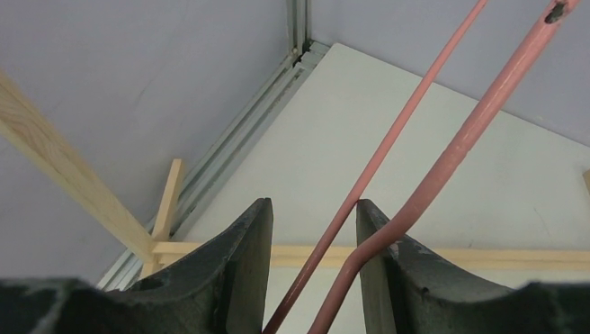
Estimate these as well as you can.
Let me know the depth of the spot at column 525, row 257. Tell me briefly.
44.0 centimeters or so.
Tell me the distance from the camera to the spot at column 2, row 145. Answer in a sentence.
That's 33.4 centimeters.
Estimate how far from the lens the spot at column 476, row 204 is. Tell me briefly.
Roughly 51.8 centimeters.
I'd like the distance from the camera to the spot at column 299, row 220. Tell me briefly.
Roughly 51.6 centimeters.
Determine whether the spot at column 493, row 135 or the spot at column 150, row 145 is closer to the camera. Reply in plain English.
The spot at column 150, row 145, by the look of it.
